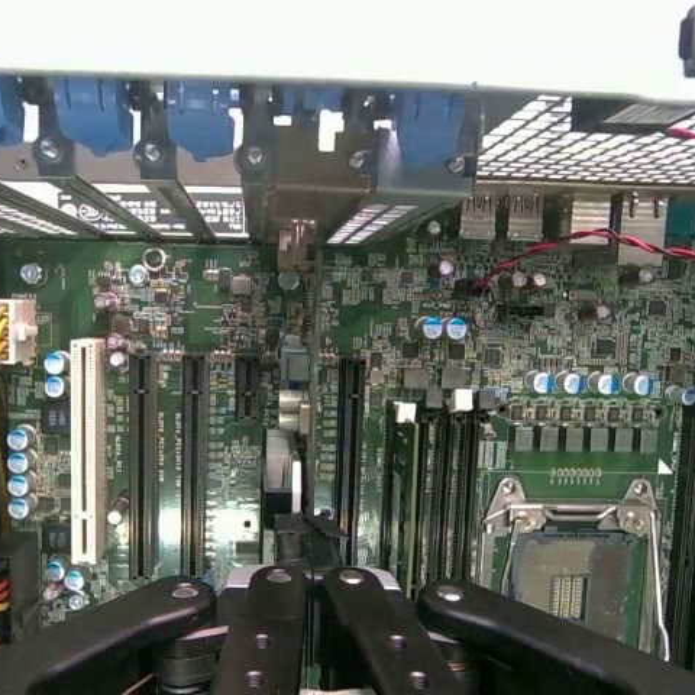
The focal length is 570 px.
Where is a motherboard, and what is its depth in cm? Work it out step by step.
Pixel: (484, 430)
Edge pixels: (11, 413), (680, 446)
Size in the image = √((680 - 11)² + (446 - 413)²) = 670 px
Real size ≈ 27.4 cm
Distance from the camera = focal length × real size / size in the image = 570 × 27.4 / 670 = 23.3 cm
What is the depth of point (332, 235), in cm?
18.7
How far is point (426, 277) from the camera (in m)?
0.23
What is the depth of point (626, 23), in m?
0.07
